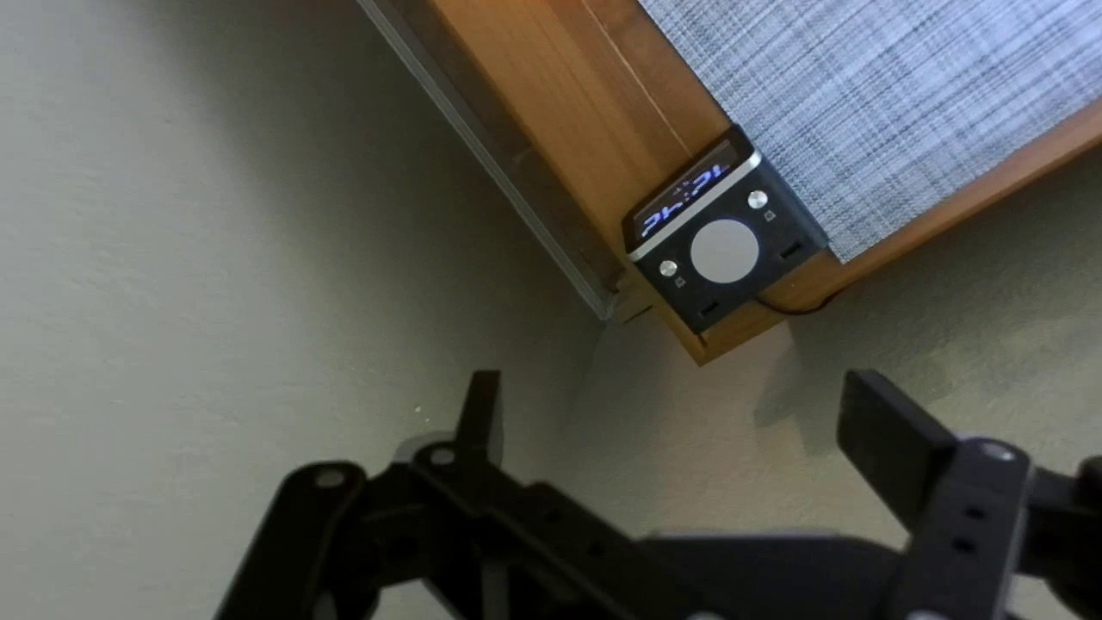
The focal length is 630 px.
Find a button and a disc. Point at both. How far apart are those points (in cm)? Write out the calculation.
Button: at (669, 268), depth ~ 38.8 cm
Disc: at (723, 251), depth ~ 37.6 cm
Gap across the image ~ 3.1 cm
Depth gap = 38.8 - 37.6 = 1.2 cm
Total distance = sqrt(gap across the image**2 + depth gap**2) = sqrt(3.1**2 + 1.2**2) = 3.3 cm
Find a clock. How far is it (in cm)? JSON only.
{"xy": [714, 296], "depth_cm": 39.0}
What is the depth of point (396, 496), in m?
0.113
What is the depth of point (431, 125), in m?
0.855
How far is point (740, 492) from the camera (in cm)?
47.0
